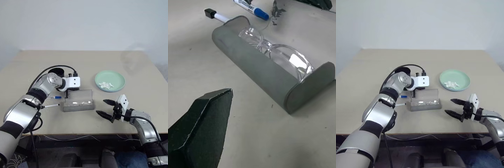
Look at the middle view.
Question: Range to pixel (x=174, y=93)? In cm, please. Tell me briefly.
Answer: I'd estimate 20.7 cm.

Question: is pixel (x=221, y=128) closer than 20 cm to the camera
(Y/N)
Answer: Y

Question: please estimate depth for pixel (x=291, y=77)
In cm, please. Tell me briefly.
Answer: Pixel (x=291, y=77) sits about 15.9 cm away.

